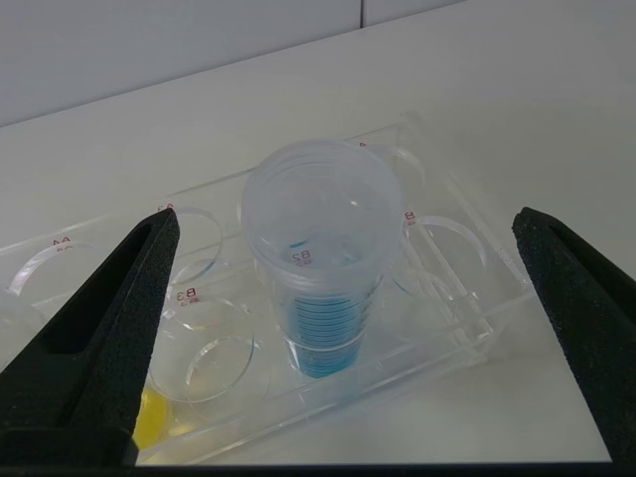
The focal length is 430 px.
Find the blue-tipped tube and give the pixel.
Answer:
[321,265]

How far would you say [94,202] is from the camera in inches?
9.92

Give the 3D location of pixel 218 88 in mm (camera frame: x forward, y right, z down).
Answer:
(307, -72, -108)

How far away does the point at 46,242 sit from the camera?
23.7cm

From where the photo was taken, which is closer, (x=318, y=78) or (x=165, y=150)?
(x=165, y=150)

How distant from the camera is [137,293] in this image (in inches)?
3.55

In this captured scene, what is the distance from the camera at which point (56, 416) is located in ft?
0.201

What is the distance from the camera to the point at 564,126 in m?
0.272

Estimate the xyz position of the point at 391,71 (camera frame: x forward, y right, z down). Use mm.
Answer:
(311, 54, -122)

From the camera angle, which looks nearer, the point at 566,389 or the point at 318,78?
the point at 566,389

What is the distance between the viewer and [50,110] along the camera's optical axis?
11.88 inches

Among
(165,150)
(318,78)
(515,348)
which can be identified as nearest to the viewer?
(515,348)

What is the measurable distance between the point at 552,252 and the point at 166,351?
6.56 inches

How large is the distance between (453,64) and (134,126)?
232 mm

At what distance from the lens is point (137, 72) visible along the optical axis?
303 millimetres

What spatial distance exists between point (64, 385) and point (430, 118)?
26.4 centimetres

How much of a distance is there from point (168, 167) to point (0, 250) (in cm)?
10.2

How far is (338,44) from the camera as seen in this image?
1.091 ft
